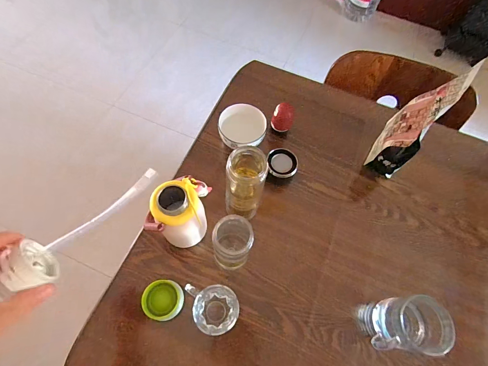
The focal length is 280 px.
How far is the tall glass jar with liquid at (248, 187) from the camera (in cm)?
52.0
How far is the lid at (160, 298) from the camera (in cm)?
49.0
